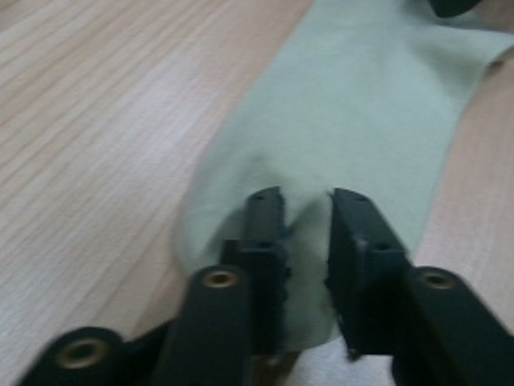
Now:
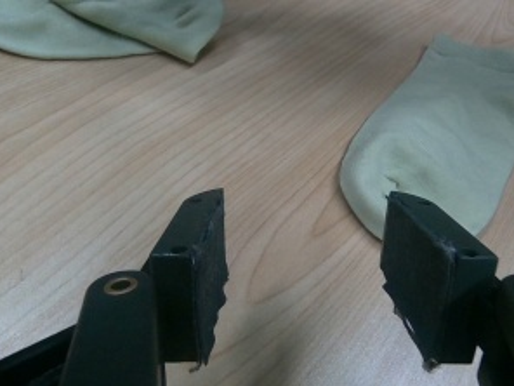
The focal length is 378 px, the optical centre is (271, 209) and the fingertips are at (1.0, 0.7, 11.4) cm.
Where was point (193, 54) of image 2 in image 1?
out of view
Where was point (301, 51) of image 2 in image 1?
[125, 4]
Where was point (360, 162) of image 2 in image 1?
[201, 210]
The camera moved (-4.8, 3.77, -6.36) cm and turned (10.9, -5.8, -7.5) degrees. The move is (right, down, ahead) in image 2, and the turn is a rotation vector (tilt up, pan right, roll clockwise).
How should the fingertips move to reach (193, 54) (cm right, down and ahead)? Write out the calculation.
Match in image 1: out of view, so can't triangulate
Depth by eye ~ 19.4 cm
Right of the camera = (x - centre x) * depth / focal length = (193 - 271) * 19.4 / 378 = -4.0 cm
Down from the camera = (y - centre y) * depth / focal length = (54 - 209) * 19.4 / 378 = -8.0 cm
Offset = (right, down, depth) - fingertips = (-4.0, -8.0, 19.4) - (1.0, 0.7, 11.4) = (-5.0, -8.7, 8.0) cm
Between the fingers? no
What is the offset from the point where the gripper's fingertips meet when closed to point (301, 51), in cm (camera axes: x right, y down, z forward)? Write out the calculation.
Match in image 1: (125, 4)
Lens distortion: small
Without the rotation = (125, 4) rotated by (-10.9, 5.8, 7.5) degrees = (197, 81)
Shift in x = 197 - 301 = -104 px
Pixels from centre = 197 - 271 = -74 px
Depth = (focal length * move right - pixels from centre * move ahead) / shift = (378 * (-4.8) - (-74) * (-6.36)) / (-104) = (-1814.4 - 470.64) / (-104) = -2285.04 / (-104) = 22.0 cm
Right of the camera = (x - centre x) * depth / focal length = (301 - 271) * 22.0 / 378 = 1.7 cm
Down from the camera = (y - centre y) * depth / focal length = (51 - 209) * 22.0 / 378 = -9.2 cm
Offset = (right, down, depth) - fingertips = (1.7, -9.2, 22.0) - (1.0, 0.7, 11.4) = (0.7, -9.9, 10.6) cm
Between the fingers? no
